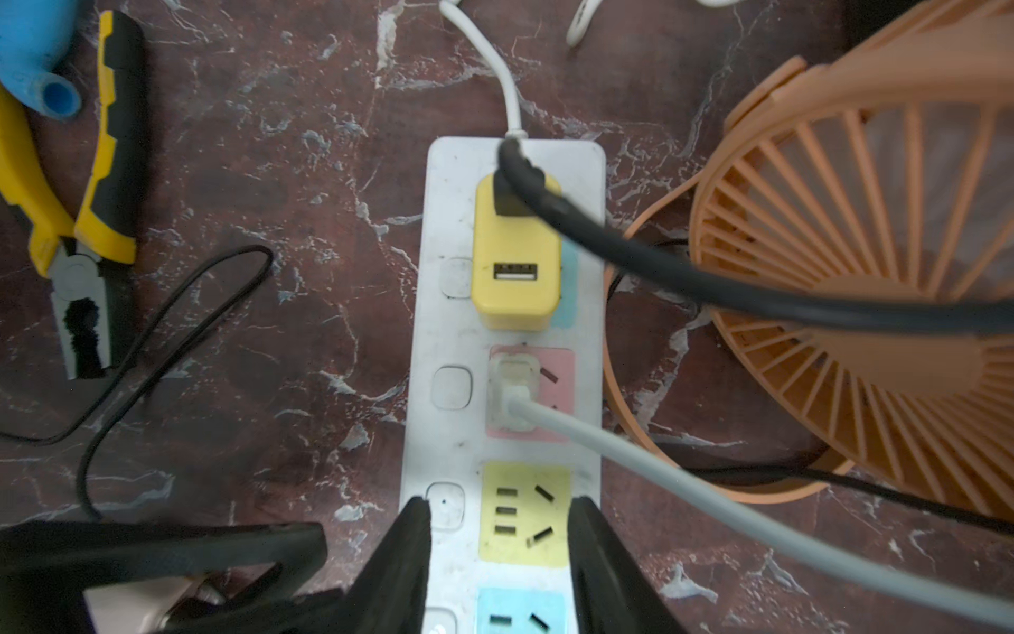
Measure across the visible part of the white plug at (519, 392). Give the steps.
True size ≈ 2.0 cm
Edge pixels: (487, 389), (537, 394)
Size in pixels = sqrt((537 - 487)^2 + (394 - 389)^2) = 50 px
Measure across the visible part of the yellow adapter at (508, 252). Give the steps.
True size ≈ 2.5 cm
Edge pixels: (473, 251), (560, 254)
Size in pixels = sqrt((560 - 473)^2 + (254 - 251)^2) = 87 px
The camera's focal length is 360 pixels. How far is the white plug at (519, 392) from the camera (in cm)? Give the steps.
Depth = focal length * true size / size in pixels = 360 * 2.0 / 50 = 14.4 cm
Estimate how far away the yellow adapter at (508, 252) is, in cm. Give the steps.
Depth = focal length * true size / size in pixels = 360 * 2.5 / 87 = 10.3 cm
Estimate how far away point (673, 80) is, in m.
0.194
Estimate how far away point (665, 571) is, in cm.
16.3
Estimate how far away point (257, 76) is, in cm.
19.6
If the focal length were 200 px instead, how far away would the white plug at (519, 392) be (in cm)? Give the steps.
Depth = focal length * true size / size in pixels = 200 * 2.0 / 50 = 8.0 cm
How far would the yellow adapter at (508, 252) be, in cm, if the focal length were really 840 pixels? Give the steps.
Depth = focal length * true size / size in pixels = 840 * 2.5 / 87 = 24.1 cm
